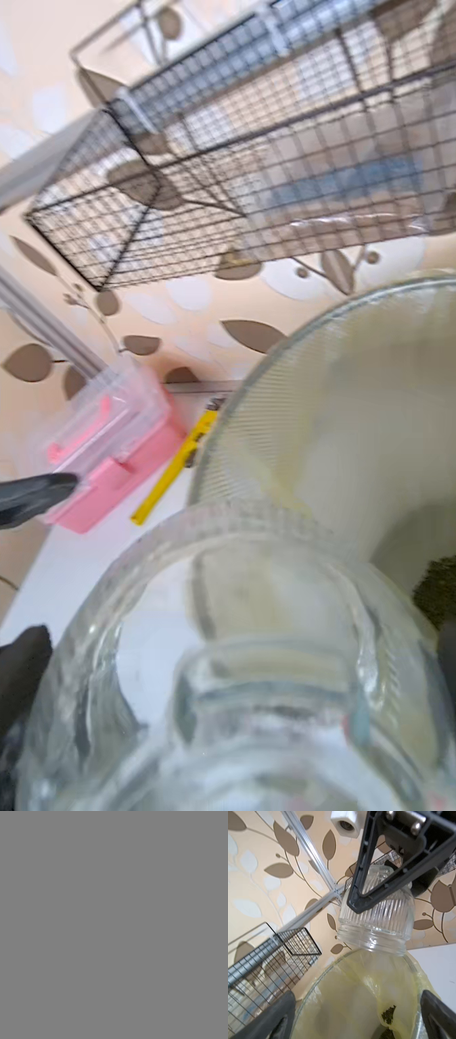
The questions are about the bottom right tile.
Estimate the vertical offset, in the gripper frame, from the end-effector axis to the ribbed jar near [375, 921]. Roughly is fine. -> 4 centimeters up
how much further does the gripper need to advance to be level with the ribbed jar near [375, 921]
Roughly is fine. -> 5 centimeters
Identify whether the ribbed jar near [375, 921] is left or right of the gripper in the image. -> Right
